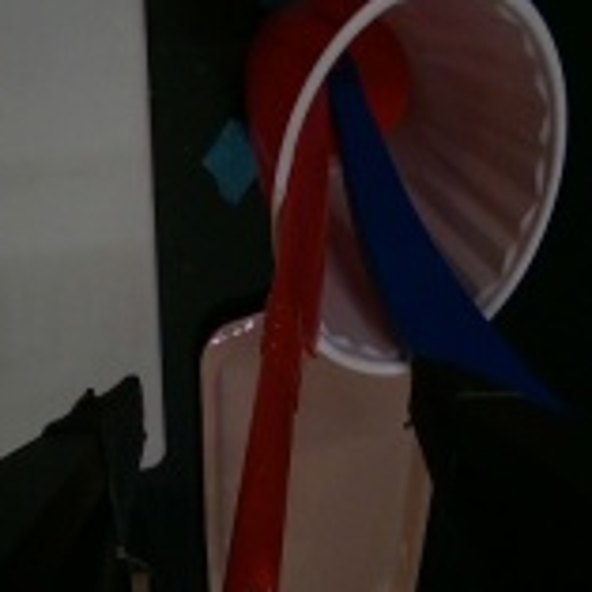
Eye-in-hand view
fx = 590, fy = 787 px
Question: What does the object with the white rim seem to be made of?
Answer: It seems to be made of plastic.

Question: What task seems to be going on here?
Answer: The robot seems to be handling the long red and blue items, perhaps putting them into a container or taking them out.

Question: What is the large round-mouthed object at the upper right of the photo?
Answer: A cup with ridged inner walls

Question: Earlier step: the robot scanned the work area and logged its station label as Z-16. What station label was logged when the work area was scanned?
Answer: The station label logged was Z-16.

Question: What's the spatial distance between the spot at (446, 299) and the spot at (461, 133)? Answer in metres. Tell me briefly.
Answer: Roughly 0.073 meters in a straight line.

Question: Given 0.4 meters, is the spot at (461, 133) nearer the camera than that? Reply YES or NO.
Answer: YES

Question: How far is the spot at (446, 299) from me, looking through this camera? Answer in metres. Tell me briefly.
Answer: About 0.219 meters from the camera.

